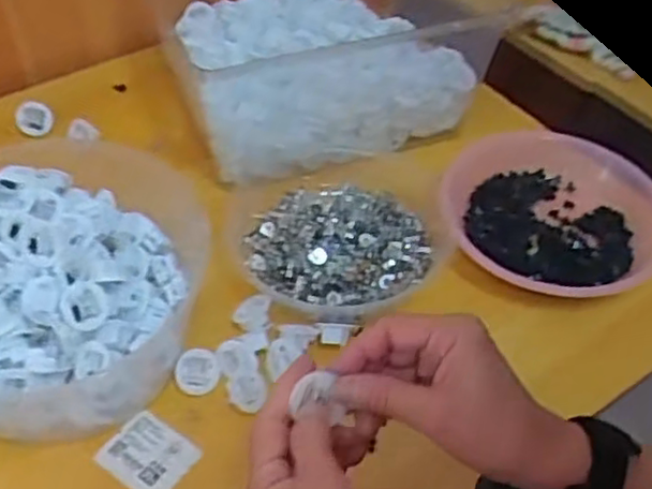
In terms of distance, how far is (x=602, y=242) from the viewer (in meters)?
0.657

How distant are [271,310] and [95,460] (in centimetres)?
16.7

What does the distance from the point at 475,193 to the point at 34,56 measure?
67.4cm

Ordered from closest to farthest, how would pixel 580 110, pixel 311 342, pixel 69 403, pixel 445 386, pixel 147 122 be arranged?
pixel 445 386 < pixel 69 403 < pixel 311 342 < pixel 147 122 < pixel 580 110

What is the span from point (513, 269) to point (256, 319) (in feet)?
0.699

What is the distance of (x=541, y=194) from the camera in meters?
0.709

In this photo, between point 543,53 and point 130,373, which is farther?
point 543,53

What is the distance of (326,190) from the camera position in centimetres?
70.7

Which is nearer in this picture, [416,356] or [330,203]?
[416,356]

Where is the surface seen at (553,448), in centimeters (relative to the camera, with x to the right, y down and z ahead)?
(11.7, 10.5, 39.0)

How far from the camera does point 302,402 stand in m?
0.415

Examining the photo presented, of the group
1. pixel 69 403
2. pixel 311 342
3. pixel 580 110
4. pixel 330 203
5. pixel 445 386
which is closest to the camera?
pixel 445 386

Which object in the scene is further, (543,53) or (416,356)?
(543,53)

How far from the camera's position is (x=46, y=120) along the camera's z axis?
76.2 cm

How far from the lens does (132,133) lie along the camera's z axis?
0.846 meters

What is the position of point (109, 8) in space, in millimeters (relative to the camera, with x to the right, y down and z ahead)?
(-277, -303, 981)

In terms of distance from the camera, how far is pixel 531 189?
0.713m

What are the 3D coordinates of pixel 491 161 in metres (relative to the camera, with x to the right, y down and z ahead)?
(0.153, -0.077, 0.705)

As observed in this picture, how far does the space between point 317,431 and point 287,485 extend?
35 mm

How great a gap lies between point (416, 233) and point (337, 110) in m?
0.138

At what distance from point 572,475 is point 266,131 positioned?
1.370 feet

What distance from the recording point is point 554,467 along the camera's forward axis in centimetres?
38.8

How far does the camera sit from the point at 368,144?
0.730 metres
